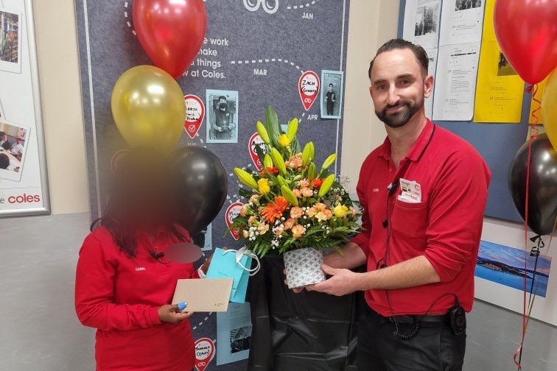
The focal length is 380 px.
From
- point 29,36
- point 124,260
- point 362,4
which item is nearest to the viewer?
point 124,260

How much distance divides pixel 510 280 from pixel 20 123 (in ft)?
6.10

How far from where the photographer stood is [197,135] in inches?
61.6

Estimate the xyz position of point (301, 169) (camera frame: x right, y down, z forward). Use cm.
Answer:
(7, -5, 115)

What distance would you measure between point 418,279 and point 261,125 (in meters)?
0.67

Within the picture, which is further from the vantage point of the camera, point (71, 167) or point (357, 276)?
point (71, 167)

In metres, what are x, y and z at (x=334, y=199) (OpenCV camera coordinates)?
(0.17, 0.04, 1.17)

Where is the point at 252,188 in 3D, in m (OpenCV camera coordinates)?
(-0.08, 0.01, 1.20)

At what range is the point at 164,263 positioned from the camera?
111 centimetres

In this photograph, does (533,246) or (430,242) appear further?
(533,246)

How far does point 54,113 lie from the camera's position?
134 centimetres

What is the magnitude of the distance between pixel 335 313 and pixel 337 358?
0.53 feet

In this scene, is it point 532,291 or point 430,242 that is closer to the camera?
point 430,242

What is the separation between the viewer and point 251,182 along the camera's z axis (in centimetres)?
115

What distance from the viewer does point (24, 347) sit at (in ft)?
4.50

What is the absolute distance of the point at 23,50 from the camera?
125cm

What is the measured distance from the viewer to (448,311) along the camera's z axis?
3.70 feet

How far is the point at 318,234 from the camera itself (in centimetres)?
111

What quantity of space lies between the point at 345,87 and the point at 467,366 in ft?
4.52

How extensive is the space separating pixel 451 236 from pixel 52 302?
1.40 meters

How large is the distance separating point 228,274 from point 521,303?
111 centimetres

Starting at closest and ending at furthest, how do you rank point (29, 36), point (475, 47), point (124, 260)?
point (124, 260) → point (29, 36) → point (475, 47)

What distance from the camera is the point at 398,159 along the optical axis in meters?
1.23
